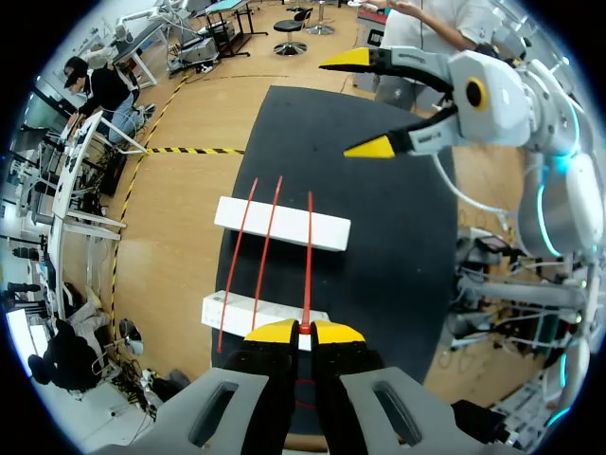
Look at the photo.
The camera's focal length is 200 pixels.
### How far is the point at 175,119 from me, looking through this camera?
1.38 m

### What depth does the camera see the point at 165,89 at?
1.44 m

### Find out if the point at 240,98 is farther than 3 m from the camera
no

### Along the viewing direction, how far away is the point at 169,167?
1.32 m

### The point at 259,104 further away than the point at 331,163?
yes

